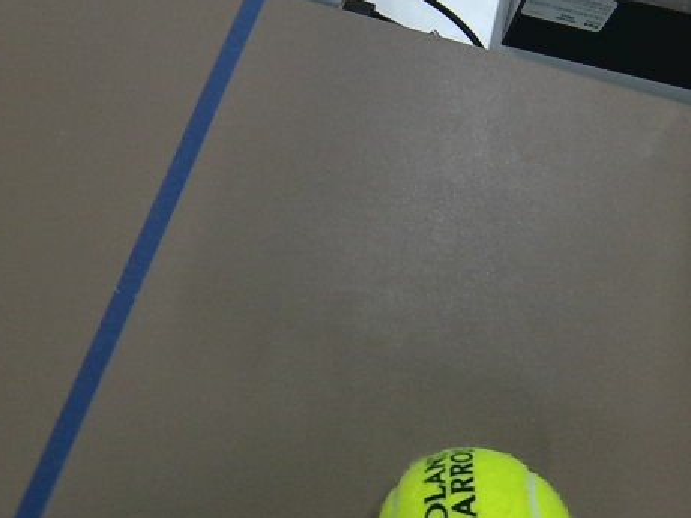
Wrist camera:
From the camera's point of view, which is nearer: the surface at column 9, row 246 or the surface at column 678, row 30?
That would be the surface at column 9, row 246.
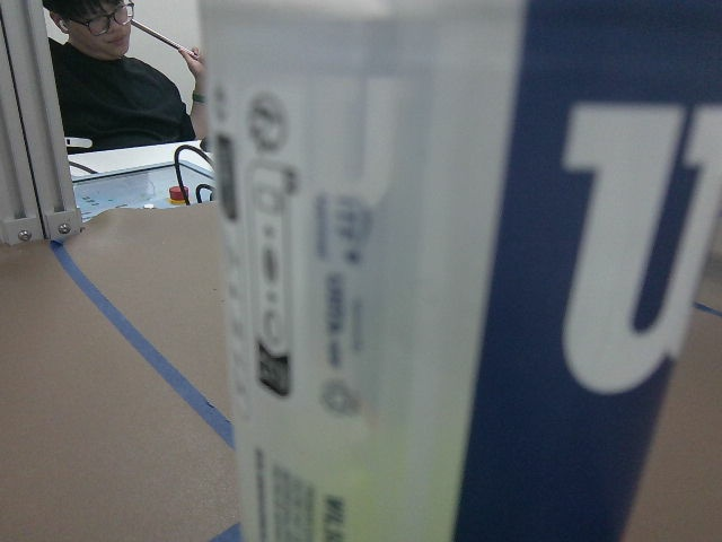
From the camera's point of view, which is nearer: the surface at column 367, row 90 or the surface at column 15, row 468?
That would be the surface at column 367, row 90.
